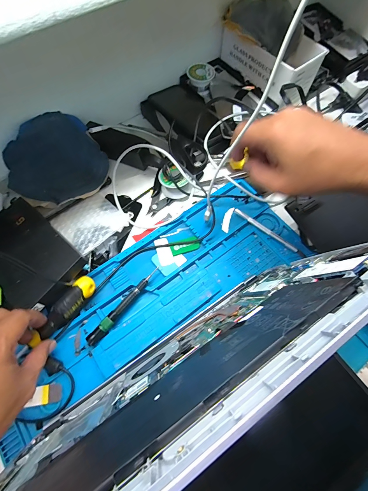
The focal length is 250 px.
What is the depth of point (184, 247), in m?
0.383
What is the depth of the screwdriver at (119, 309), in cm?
34.3
